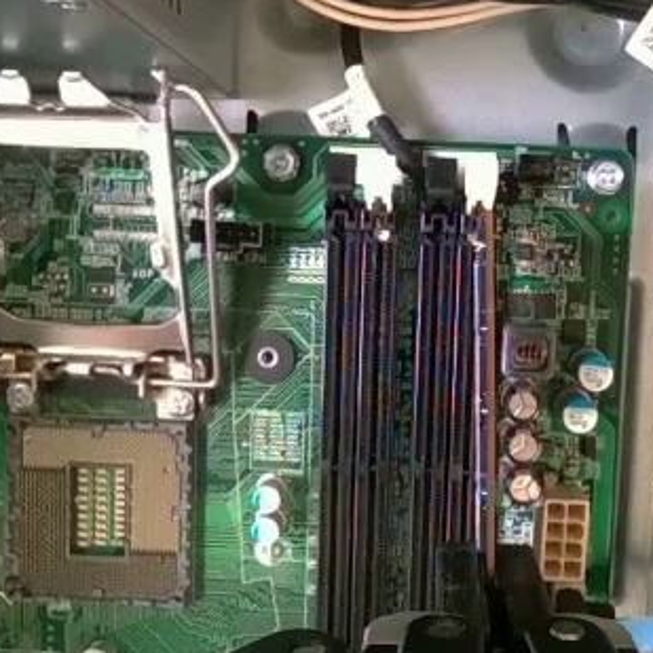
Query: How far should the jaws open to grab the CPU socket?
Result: It measures about 40 millimeters.
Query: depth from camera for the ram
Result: I'd estimate 181 millimeters.
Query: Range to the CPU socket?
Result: The CPU socket sits about 191 millimeters away.
